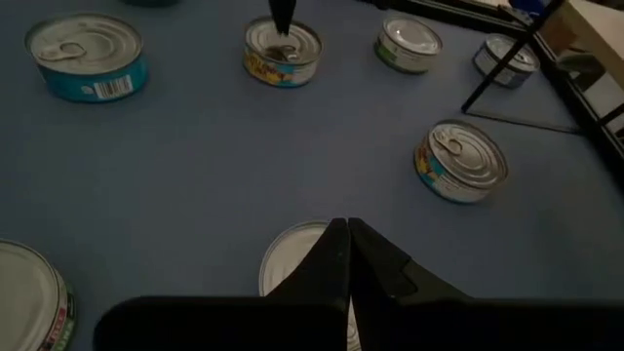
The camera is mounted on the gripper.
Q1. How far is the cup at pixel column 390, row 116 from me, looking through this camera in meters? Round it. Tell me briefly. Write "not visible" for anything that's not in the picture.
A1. not visible

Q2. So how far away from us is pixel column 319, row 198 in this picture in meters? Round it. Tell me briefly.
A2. Pixel column 319, row 198 sits about 0.27 m away.

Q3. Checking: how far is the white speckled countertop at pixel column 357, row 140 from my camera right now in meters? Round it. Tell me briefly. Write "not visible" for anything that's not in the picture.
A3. not visible

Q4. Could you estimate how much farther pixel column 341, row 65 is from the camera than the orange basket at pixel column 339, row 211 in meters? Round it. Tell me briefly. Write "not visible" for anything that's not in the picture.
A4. not visible

